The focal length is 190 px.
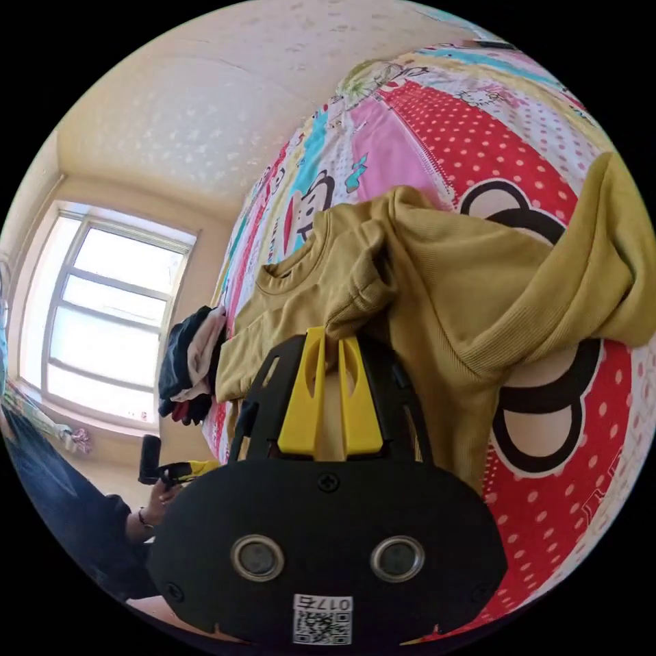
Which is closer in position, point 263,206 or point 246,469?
point 246,469

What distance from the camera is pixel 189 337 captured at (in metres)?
0.504

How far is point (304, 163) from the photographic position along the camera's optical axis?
0.442 metres

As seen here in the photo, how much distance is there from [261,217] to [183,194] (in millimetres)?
1356

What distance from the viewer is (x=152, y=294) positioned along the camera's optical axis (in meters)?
1.225

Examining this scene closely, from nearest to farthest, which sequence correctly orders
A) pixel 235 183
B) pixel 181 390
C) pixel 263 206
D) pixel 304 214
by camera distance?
1. pixel 304 214
2. pixel 181 390
3. pixel 263 206
4. pixel 235 183

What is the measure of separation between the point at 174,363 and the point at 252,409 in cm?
57.2

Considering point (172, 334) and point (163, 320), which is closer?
point (172, 334)

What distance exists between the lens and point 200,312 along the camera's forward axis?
22.92 inches

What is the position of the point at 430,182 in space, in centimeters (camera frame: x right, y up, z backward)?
(9.8, 13.9, -13.9)

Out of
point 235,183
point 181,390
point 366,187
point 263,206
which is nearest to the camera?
point 366,187

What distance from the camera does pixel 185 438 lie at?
108.8 centimetres

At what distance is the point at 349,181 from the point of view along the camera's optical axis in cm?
24.7

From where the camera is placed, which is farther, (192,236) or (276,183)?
(192,236)

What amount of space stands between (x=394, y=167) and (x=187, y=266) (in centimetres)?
162.5

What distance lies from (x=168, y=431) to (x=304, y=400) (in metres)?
1.685

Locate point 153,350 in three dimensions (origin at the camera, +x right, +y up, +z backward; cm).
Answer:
(-143.4, -17.0, -118.8)

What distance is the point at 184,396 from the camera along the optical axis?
49.8 cm

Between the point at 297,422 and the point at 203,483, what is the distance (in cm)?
3.9

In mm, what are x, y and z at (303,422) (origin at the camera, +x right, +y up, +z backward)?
(-9, -35, -66)

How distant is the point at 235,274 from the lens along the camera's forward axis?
0.653m

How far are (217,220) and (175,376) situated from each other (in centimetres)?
158.7

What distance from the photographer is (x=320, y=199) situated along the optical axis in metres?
0.299
